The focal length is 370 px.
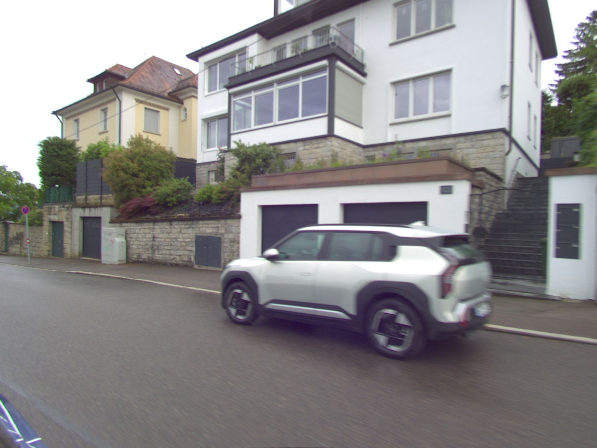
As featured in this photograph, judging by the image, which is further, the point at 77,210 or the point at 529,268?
the point at 77,210

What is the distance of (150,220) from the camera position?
15754mm

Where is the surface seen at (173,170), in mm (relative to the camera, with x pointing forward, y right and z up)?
(18977, -6388, 2651)

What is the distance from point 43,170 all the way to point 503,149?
85.4 ft

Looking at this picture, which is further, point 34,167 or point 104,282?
point 34,167

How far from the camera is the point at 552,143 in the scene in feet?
93.5

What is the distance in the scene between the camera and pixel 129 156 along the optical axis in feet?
57.1

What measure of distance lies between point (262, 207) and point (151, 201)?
6.85 meters

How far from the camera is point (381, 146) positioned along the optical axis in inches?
612

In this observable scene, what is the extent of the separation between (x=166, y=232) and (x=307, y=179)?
7.17 m

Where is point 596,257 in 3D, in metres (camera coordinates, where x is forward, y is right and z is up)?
(6.81, 5.46, -0.60)

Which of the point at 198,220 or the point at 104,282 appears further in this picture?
the point at 198,220

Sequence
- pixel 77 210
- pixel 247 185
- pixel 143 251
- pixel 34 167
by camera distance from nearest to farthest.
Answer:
pixel 247 185
pixel 143 251
pixel 77 210
pixel 34 167

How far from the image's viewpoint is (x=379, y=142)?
1562cm

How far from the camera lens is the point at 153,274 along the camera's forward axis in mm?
13138

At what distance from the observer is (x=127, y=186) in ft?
57.0

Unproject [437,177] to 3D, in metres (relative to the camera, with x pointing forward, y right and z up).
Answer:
(8.49, 3.18, 1.03)

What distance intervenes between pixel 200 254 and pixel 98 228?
8925mm

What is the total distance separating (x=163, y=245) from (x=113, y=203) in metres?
5.28

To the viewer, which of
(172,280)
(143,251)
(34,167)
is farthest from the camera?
(34,167)

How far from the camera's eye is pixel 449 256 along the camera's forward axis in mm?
4058

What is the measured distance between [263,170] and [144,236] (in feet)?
21.2

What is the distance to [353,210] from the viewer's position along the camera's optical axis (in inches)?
400
